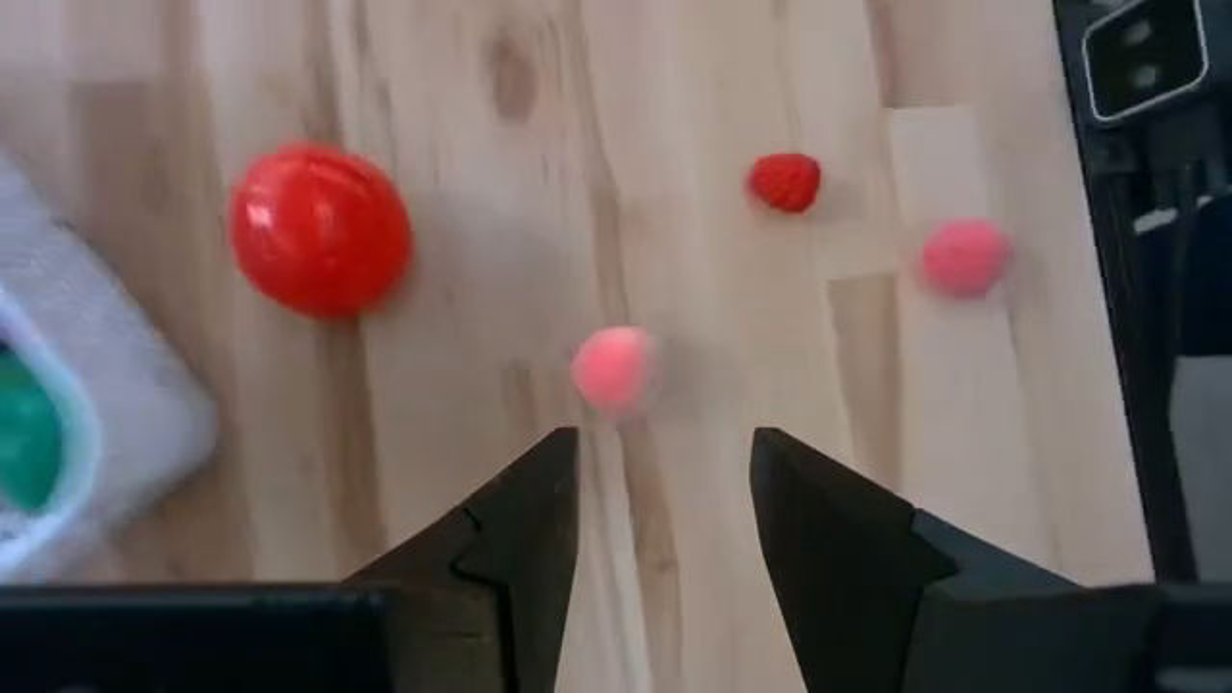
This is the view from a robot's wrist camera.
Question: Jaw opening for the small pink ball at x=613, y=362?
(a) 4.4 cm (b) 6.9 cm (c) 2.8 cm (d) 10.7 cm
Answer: c

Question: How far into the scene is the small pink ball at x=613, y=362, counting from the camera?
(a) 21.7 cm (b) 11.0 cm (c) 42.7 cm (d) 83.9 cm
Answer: a

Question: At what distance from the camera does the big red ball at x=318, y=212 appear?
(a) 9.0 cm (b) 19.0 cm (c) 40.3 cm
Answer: b

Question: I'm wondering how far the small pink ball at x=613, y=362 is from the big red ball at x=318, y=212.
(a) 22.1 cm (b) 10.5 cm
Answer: b

